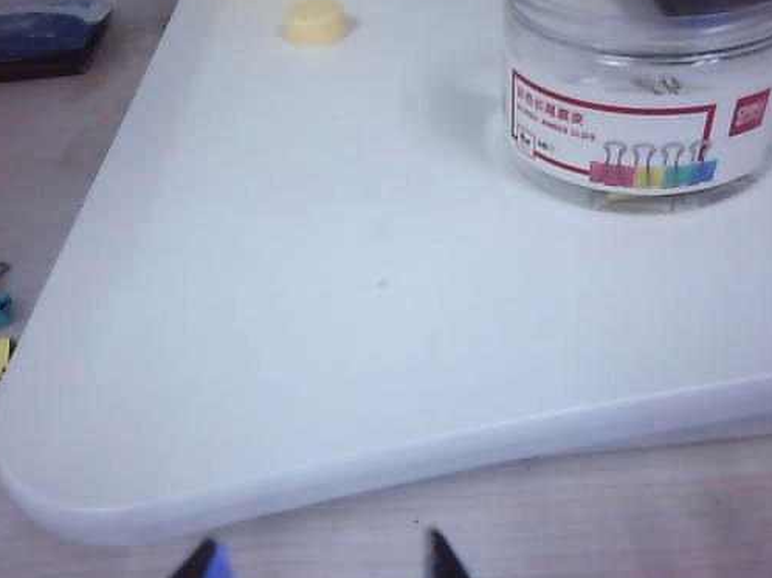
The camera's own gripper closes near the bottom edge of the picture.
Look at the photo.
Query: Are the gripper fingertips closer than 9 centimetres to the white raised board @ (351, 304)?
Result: No.
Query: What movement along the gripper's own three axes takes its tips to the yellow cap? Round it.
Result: Left: 4 centimetres / up: 2 centimetres / forward: 32 centimetres.
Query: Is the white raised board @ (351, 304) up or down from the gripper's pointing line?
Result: Down.
